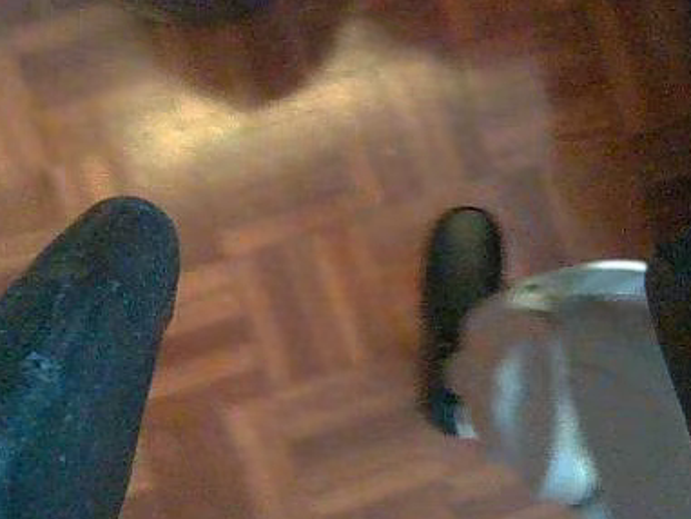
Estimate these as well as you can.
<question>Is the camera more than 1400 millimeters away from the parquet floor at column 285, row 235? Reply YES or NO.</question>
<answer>NO</answer>
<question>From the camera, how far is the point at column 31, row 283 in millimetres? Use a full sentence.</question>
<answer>From the viewpoint of this photo, the point at column 31, row 283 is 74 millimeters away.</answer>
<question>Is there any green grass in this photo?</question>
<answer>no</answer>
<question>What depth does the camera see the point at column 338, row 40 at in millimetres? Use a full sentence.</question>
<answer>The point at column 338, row 40 sits 616 millimeters from the camera.</answer>
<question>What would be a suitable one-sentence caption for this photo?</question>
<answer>A blurry view down at a reddish-brown parquet floor, with dark rounded shapes and a shiny silvery object in front.</answer>
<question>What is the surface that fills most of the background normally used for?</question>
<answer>walking on</answer>
